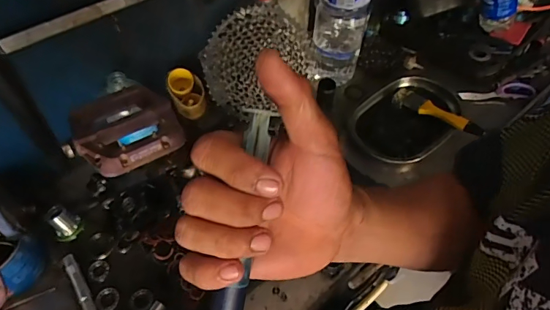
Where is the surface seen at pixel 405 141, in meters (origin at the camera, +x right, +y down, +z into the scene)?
(0.225, -0.023, 0.720)

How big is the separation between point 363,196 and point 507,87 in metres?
0.633

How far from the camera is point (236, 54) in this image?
2.282ft

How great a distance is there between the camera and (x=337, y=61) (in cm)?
81.2

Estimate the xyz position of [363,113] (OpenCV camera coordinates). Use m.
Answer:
(0.162, -0.076, 0.765)

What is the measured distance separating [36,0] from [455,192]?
19.42 inches

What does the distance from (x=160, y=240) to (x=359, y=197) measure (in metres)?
0.395

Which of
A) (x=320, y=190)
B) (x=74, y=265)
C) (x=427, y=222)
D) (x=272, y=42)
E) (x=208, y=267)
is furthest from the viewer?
(x=272, y=42)

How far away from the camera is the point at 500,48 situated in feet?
2.572

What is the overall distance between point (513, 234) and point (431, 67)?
584mm

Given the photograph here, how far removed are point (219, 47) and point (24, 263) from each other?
428 mm

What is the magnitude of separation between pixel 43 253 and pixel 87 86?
0.246 metres

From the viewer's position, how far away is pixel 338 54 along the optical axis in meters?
0.808

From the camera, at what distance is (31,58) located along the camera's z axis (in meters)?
0.519

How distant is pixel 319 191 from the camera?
259 millimetres

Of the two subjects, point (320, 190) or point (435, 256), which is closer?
point (320, 190)

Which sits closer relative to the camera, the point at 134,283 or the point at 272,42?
the point at 134,283

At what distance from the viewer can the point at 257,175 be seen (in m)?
0.222

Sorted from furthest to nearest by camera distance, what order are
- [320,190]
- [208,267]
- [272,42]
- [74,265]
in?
1. [272,42]
2. [74,265]
3. [320,190]
4. [208,267]

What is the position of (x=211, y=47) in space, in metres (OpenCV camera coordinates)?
(-0.106, -0.178, 0.693)

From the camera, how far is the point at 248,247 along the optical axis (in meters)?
0.231

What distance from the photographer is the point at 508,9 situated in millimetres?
768

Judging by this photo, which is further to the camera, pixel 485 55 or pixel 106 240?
pixel 485 55
